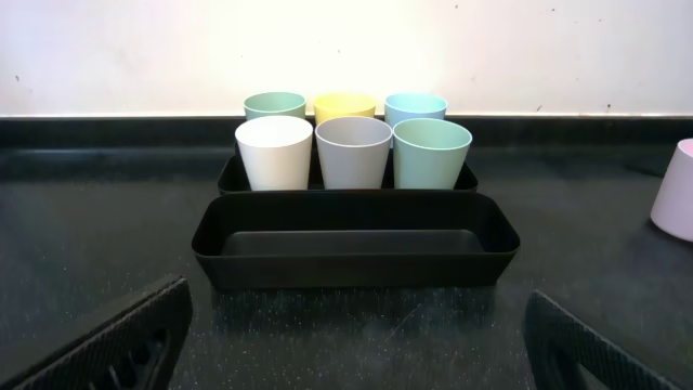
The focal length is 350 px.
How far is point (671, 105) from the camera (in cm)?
49.2
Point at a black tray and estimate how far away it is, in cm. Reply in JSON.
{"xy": [287, 238], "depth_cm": 34.1}
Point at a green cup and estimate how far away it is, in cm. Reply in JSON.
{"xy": [417, 163], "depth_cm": 32.8}
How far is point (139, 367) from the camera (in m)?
0.09
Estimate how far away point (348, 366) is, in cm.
23.3
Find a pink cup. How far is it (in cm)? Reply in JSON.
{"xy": [672, 209], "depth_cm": 34.9}
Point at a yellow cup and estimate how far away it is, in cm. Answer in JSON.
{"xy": [338, 101], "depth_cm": 44.3}
